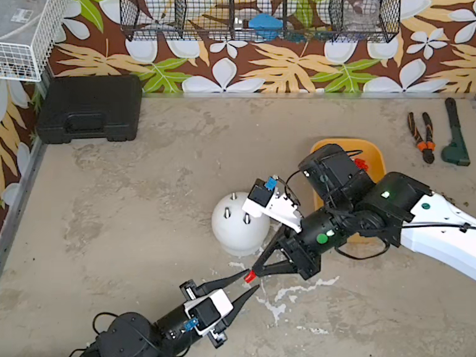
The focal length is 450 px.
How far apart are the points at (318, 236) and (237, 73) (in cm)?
67.3
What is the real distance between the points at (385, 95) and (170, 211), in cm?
68.3
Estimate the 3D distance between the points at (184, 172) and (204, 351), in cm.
40.4
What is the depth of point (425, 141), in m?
1.124
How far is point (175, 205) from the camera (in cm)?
101.6
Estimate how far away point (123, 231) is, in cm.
98.4
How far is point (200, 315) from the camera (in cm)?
57.2
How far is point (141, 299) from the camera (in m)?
0.886
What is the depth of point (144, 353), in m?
0.576
